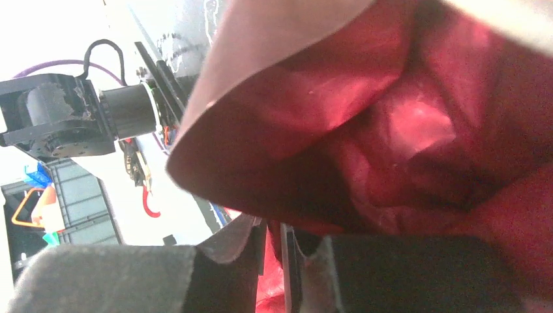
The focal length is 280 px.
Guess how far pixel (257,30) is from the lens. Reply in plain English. 6.3 cm or so.
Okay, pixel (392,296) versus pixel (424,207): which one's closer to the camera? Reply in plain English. The nearer one is pixel (392,296).
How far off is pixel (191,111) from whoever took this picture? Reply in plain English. Estimated at 6.8 cm.
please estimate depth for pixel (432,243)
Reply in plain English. 3.4 cm or so.
